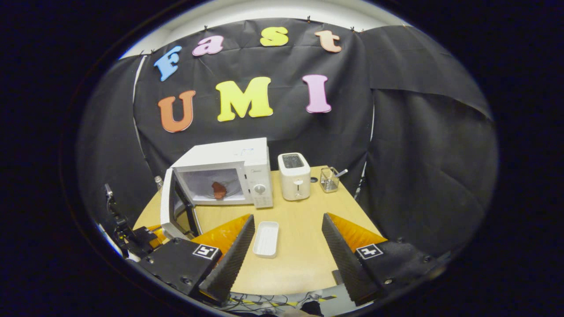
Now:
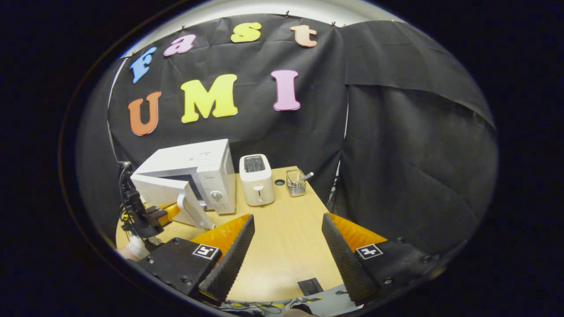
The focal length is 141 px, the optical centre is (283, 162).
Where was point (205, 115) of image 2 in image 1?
[241, 115]
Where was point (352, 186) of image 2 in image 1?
[377, 187]
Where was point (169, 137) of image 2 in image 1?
[204, 134]
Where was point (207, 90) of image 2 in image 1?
[242, 91]
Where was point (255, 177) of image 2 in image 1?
[295, 172]
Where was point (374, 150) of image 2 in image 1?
[398, 151]
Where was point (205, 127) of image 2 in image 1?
[240, 126]
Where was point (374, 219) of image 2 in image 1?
[396, 219]
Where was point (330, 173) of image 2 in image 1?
[357, 173]
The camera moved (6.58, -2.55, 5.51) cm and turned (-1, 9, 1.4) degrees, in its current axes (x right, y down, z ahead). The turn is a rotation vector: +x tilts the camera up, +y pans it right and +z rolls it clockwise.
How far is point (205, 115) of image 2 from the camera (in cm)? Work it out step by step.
In image 1: (241, 115)
Lens distortion: too large to triangulate
Depth by eye ≈ 71.3 cm
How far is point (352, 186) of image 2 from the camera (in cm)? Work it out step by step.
In image 1: (377, 187)
Lens distortion: too large to triangulate
Depth by eye ≈ 96.8 cm
